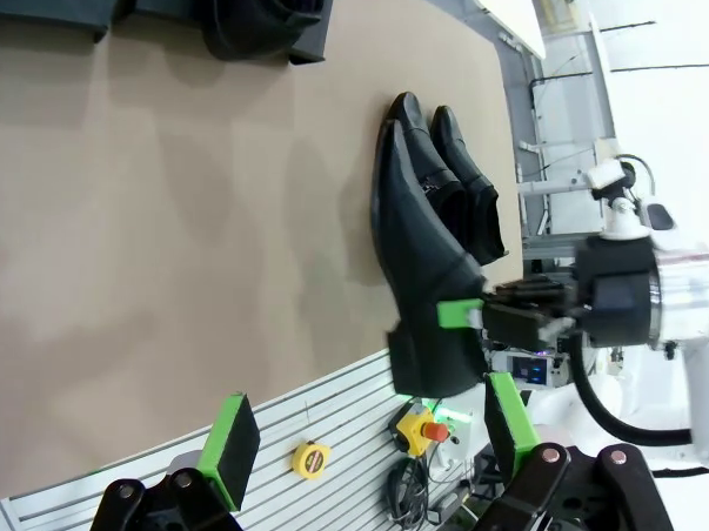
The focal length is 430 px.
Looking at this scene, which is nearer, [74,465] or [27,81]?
[27,81]

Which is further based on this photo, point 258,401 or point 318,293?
point 318,293

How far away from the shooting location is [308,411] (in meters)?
0.664

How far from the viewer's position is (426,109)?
26.70 inches

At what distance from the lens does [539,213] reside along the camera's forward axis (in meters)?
3.927

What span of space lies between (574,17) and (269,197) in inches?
178.85

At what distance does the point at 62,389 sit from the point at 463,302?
34.6cm

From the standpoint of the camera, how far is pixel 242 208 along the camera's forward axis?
1.390 ft

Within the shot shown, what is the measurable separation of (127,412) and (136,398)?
16 mm

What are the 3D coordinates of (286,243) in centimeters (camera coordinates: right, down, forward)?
(-7.5, -2.4, 46.6)

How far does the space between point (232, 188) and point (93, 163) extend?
0.476ft

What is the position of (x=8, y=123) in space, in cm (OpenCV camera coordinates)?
(-27.7, -11.4, 24.7)

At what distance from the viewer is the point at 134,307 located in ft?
1.107

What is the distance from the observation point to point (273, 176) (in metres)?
0.453

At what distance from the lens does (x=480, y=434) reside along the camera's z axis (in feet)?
2.828

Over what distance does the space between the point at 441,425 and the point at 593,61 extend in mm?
4107

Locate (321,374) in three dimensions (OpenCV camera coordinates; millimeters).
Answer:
(-40, 130, 499)

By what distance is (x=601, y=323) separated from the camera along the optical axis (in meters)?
0.283

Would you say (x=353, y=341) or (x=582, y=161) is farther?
(x=582, y=161)

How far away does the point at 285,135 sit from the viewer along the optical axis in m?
0.464

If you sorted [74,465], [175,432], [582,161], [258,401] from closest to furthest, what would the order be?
[74,465], [175,432], [258,401], [582,161]

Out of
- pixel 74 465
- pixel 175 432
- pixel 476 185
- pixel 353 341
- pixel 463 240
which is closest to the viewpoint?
pixel 74 465

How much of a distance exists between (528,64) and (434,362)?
4.534m
